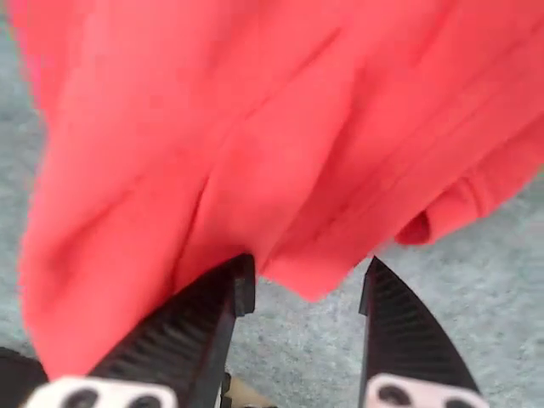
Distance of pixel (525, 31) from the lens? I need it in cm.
9.4 centimetres
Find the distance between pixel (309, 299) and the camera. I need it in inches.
5.6 inches
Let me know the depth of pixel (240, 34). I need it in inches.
3.8 inches
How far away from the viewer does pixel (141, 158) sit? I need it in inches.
4.4 inches
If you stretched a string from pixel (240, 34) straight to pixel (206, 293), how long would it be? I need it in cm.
7.0 centimetres
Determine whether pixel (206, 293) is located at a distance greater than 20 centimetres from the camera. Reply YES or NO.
NO
